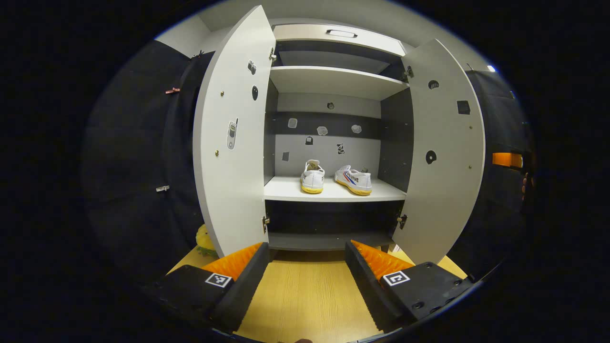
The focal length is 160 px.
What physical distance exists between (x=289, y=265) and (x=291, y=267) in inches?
0.58

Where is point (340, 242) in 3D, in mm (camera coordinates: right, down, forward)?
(122, 266, 453)

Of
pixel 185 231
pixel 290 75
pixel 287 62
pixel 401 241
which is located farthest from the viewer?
pixel 185 231

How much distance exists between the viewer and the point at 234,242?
23.0 cm

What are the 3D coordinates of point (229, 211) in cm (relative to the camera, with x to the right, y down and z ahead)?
(-12.3, 7.4, 22.4)

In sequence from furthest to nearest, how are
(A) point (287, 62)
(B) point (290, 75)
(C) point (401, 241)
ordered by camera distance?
(A) point (287, 62) → (B) point (290, 75) → (C) point (401, 241)

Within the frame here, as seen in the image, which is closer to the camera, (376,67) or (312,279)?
(312,279)

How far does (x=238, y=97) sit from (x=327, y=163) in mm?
505

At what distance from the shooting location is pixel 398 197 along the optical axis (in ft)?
1.32

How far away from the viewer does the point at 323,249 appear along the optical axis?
42.3 centimetres

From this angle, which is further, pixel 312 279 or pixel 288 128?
pixel 288 128

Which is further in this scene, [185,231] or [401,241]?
[185,231]

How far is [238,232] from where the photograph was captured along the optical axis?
0.832 feet

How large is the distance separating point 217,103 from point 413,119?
51.4cm

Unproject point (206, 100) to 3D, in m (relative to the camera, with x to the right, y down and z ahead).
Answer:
(-0.120, -0.101, 0.139)

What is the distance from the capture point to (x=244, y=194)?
290mm

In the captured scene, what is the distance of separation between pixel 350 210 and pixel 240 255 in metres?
0.64

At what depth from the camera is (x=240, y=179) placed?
0.27 metres

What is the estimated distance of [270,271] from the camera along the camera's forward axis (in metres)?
0.42

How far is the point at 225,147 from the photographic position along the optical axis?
0.21m

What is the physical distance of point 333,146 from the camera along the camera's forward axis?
0.65m

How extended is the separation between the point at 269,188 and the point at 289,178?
16.0 cm

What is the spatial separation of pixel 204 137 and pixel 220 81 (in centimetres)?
9.9
